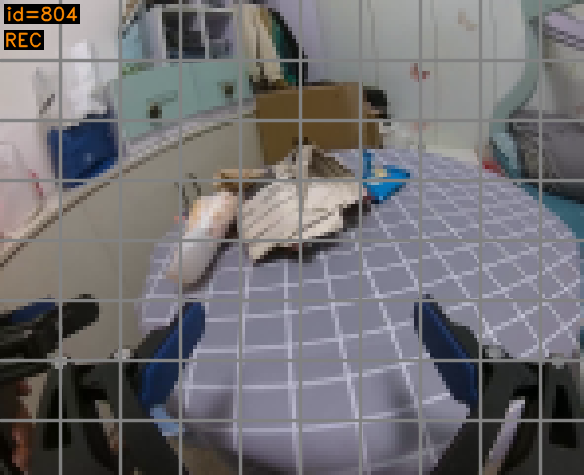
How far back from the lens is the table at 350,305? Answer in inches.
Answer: Roughly 8.1in.
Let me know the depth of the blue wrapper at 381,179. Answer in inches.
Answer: Estimated at 13.8in.
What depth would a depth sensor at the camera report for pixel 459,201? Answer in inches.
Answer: 11.9in.
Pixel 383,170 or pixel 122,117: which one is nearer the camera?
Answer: The nearer one is pixel 383,170.
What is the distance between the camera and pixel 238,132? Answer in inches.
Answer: Looks like 42.4in.
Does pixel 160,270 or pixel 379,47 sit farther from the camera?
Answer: Pixel 379,47 is more distant.
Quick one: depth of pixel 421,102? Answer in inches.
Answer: Approximately 52.3in.
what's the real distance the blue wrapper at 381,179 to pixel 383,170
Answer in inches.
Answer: Best guess: 1.2in.
